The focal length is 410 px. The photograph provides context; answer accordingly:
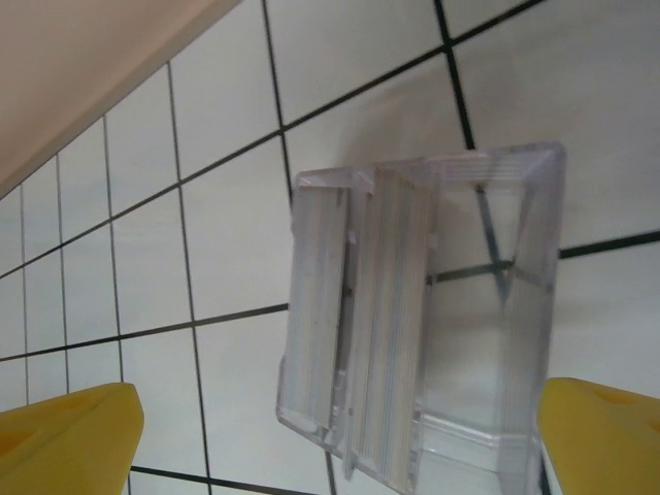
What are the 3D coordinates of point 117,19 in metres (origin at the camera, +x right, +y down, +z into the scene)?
(-0.159, -0.174, 0.302)

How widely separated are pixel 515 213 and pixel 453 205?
25 millimetres

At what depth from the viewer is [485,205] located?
166 mm

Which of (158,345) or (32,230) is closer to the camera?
(158,345)

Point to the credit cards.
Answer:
(397, 309)

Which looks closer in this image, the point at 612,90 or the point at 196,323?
the point at 612,90

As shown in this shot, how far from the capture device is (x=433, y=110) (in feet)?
0.594

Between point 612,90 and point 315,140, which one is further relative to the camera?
point 315,140

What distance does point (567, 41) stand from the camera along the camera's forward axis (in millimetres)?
151

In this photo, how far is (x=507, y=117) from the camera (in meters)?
0.163

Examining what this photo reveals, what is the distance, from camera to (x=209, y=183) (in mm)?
270

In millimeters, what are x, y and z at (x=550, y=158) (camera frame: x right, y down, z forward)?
(82, -35, 151)

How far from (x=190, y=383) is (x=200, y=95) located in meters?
0.196

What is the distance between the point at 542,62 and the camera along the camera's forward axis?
15.6 cm

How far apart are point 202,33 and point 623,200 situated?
0.273 metres

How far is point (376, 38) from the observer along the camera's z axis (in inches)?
7.87

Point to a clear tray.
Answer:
[516, 309]

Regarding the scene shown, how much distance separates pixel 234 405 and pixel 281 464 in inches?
1.80

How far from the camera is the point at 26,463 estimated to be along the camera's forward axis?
61 mm
